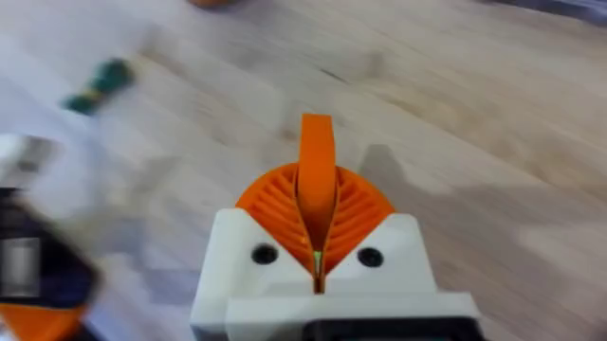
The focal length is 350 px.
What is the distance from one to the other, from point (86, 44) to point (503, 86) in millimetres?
554

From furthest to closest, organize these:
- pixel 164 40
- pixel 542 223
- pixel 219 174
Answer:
1. pixel 164 40
2. pixel 219 174
3. pixel 542 223

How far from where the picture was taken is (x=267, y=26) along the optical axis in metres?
0.427

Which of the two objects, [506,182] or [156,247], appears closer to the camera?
[506,182]

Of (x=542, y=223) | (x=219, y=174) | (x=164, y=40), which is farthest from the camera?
(x=164, y=40)

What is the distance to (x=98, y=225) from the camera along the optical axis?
18.40 inches

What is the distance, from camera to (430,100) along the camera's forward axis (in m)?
0.368

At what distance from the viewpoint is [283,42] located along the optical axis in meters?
0.420

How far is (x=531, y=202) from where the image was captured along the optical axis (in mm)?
330

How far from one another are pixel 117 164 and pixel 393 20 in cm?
39.5

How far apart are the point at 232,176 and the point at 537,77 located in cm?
34.2

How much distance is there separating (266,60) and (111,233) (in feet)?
1.004

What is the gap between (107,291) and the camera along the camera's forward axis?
0.455 m

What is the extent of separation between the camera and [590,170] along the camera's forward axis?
1.054 feet

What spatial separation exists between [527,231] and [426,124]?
0.460 feet

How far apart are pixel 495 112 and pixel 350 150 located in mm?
151

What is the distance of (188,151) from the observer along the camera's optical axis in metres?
0.438

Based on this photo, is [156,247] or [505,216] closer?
[505,216]

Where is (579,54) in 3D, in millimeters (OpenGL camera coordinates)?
(264, 108, -336)

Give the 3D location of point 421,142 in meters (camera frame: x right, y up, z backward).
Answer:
(0.120, 0.024, -0.365)

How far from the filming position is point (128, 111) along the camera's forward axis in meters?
0.468

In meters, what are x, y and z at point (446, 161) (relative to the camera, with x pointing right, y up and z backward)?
(0.142, 0.004, -0.356)

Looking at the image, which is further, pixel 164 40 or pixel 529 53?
pixel 164 40
